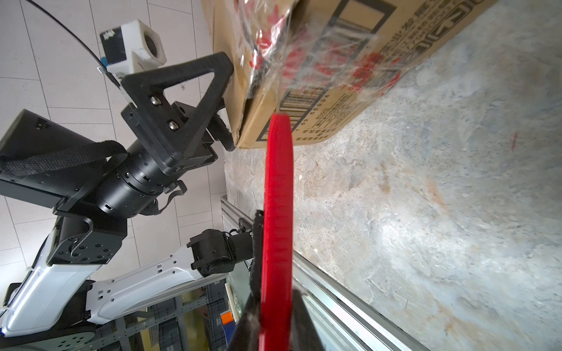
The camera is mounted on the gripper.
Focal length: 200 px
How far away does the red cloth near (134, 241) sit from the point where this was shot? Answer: Red cloth not found
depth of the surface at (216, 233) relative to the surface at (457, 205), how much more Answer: 289 mm
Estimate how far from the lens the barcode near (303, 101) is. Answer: 154 mm
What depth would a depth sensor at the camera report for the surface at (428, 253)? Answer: 173 mm
